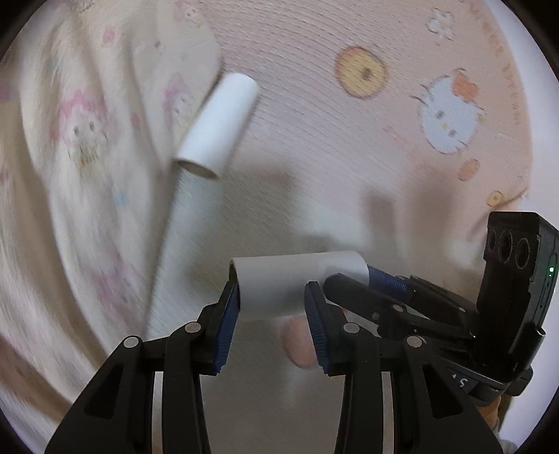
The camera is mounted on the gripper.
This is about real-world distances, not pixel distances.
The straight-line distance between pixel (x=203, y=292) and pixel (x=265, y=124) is 6.8 inches.
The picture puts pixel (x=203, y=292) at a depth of 6.3 inches.
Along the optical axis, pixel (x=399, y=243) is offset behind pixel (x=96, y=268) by 8.6 inches.
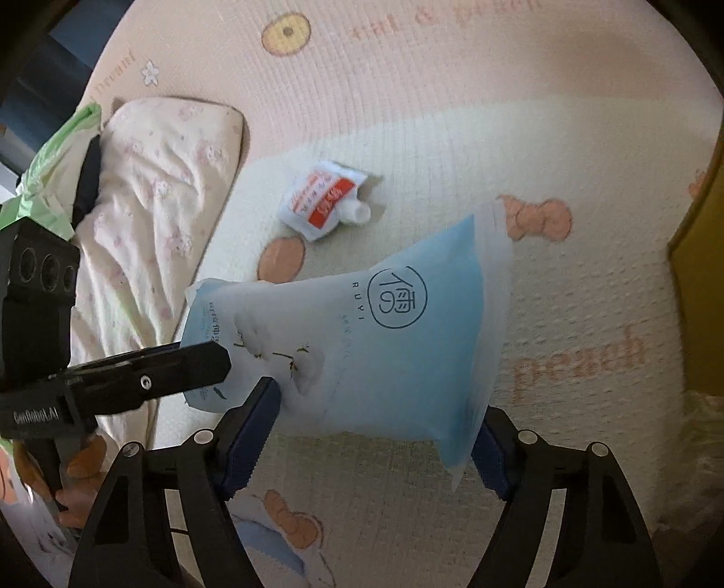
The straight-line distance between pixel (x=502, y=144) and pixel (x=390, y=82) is 5.9 inches.
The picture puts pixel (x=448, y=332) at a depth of 3.5 inches.
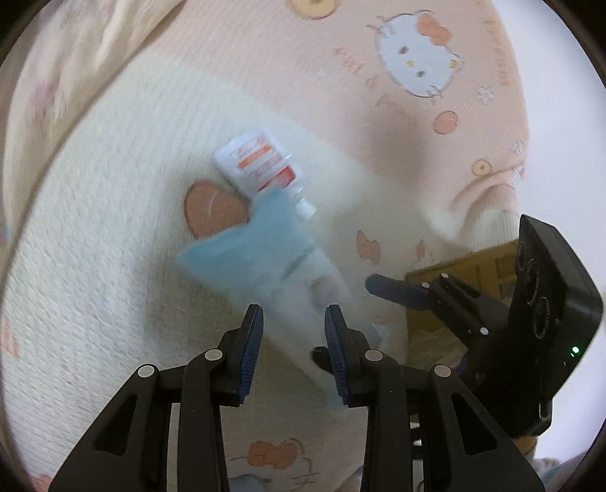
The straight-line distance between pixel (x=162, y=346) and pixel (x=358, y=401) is 4.7 inches.
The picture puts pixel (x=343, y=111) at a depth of 11.4 inches.
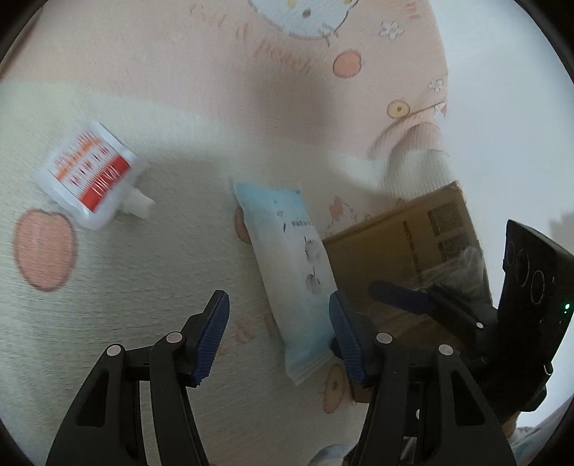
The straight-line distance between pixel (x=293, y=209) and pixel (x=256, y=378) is 6.4 inches.
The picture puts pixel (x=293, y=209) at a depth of 8.6 inches.
